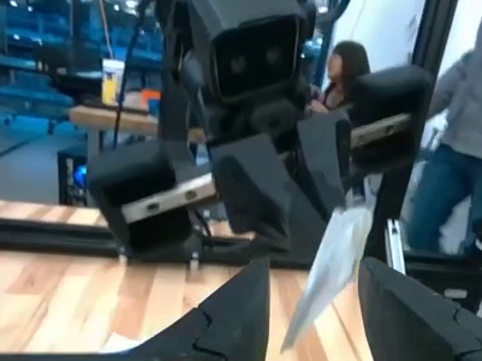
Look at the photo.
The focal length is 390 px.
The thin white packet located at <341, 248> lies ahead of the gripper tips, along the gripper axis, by 1.9 centimetres.
